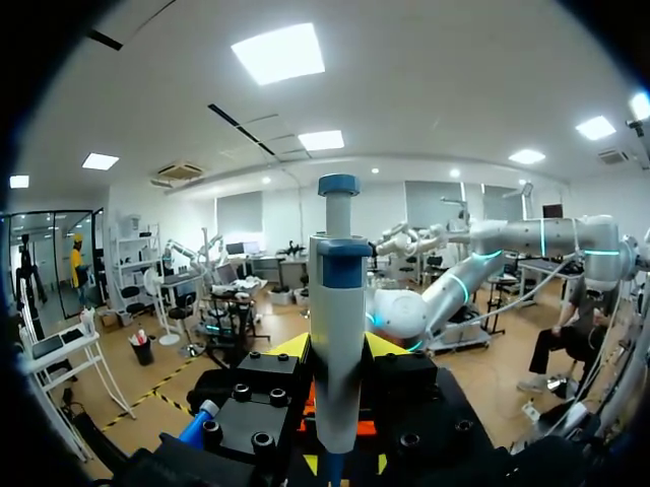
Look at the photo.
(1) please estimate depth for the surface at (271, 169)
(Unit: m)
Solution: Maybe 3.67m.
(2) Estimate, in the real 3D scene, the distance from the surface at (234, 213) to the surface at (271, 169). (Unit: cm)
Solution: Just about 227cm.
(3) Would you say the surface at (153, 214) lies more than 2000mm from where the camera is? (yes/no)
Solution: Yes.
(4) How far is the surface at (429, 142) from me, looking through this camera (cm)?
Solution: The surface at (429, 142) sits about 283cm away.
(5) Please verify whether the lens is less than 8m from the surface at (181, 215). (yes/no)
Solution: Yes.
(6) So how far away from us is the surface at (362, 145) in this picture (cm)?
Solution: I'd estimate 313cm.
